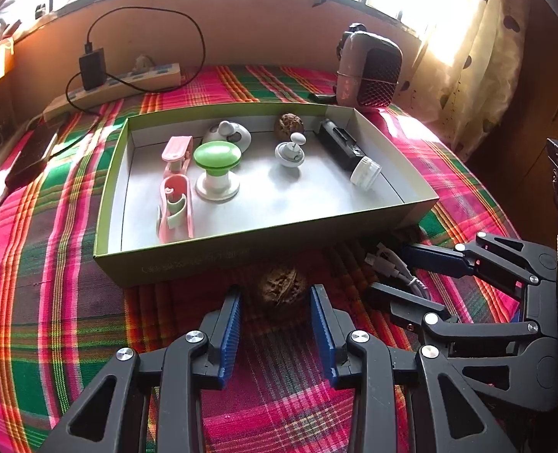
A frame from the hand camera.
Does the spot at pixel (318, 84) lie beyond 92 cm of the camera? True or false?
False
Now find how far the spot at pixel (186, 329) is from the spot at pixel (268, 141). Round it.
18 cm
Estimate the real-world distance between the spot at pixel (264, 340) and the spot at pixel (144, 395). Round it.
7 cm
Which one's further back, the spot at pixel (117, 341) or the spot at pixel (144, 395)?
The spot at pixel (117, 341)
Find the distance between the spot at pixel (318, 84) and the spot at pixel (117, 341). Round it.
48 cm
